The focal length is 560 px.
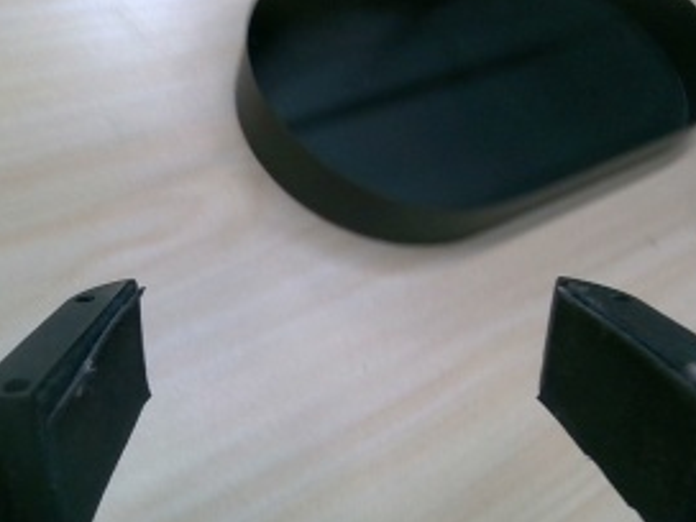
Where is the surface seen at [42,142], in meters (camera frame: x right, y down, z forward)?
(-0.122, -0.048, 0.210)

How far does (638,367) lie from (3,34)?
0.266 metres

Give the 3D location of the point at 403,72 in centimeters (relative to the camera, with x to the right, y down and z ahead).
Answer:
(2.7, -9.7, 29.3)

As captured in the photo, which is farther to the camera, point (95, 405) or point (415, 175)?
point (415, 175)

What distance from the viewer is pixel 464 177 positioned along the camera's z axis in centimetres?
27.2

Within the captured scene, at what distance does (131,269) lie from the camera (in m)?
0.198

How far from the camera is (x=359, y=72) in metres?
0.282

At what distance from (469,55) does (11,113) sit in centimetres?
23.2

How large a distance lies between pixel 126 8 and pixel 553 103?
228mm

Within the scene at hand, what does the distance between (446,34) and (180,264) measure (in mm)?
206

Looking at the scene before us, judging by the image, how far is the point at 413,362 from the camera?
21.7 cm

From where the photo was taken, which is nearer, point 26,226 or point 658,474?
point 658,474

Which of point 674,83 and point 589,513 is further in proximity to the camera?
point 674,83

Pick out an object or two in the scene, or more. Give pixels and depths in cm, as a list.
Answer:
- tray (349, 213): 22.6 cm

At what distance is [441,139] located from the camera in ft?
0.917

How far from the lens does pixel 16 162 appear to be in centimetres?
20.3

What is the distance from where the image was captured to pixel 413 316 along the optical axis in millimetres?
227

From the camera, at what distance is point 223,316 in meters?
0.201
